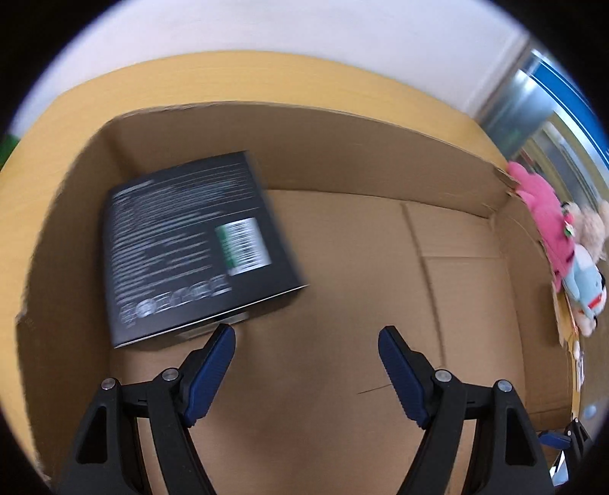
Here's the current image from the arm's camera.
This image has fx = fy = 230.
Which one is farther, camera-wise: the surface at column 434, row 210 or the surface at column 231, row 174?
=> the surface at column 434, row 210
Estimate the camera's range to the surface at column 223, row 220. Use mm.
=> 120 millimeters
Is the surface at column 460, row 190 less than 100 millimeters from the camera?
=> no
nearer the camera? the surface at column 480, row 221 or the surface at column 361, row 106
=> the surface at column 480, row 221
Range to the surface at column 422, row 77? Use mm.
=> 471 millimeters
